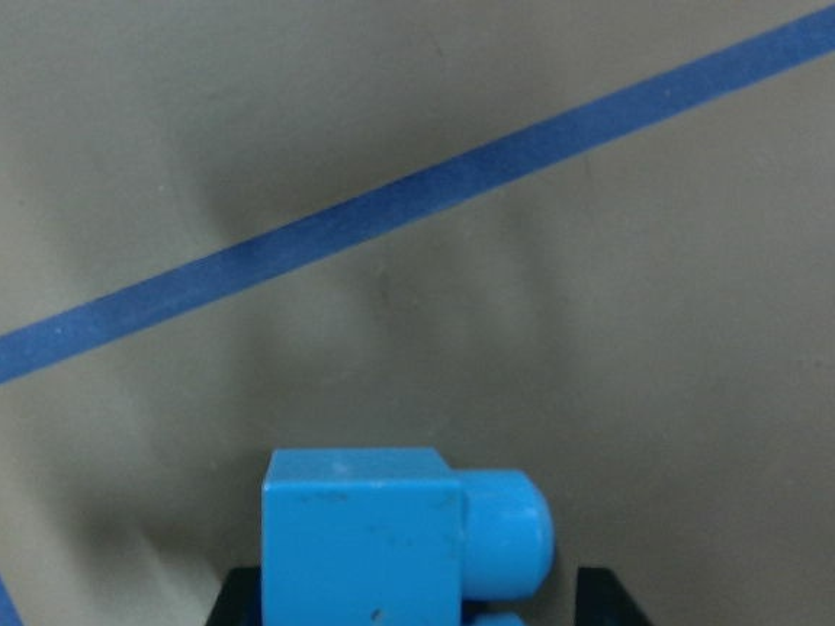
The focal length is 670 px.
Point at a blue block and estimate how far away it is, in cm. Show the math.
Pixel: (381, 538)
Opposite edges: (263, 572), (546, 572)
Size in the image = 546 - 263 = 283 px
Physical size ~ 5.8 cm
Depth = focal length * physical size / size in the image = 670 * 5.8 / 283 = 13.7 cm
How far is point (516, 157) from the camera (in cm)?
15.4
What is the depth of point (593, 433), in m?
0.161
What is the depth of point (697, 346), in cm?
16.1
